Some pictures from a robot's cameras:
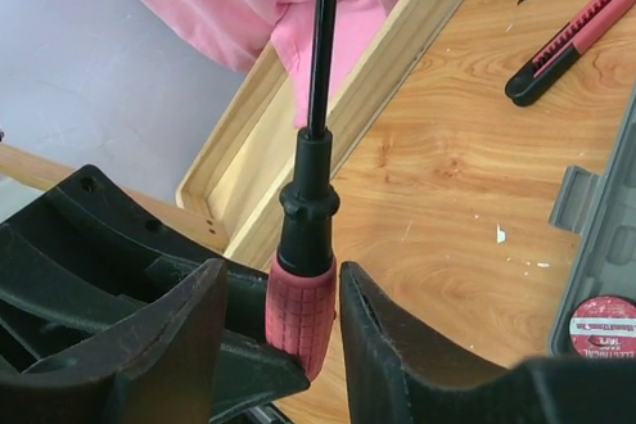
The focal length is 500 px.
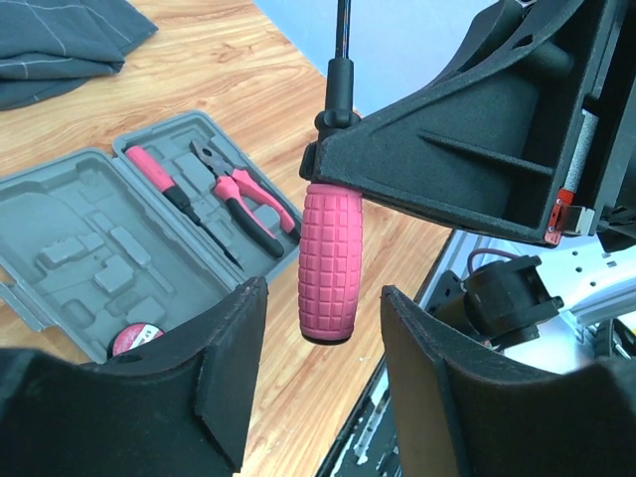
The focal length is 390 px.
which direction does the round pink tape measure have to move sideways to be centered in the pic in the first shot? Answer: left
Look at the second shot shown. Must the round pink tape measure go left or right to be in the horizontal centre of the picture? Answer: right
